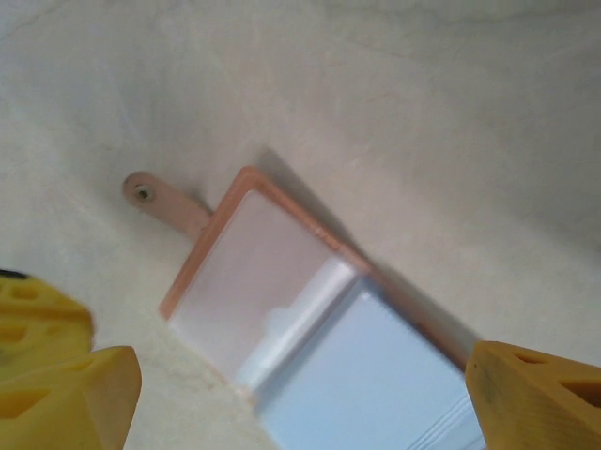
**What would you say the width of the strap at (146, 191) is, in cm? Roughly is fine.**
2 cm

**How long does the strap at (146, 191) measure from end to end, in cm? Roughly is fine.**
5 cm

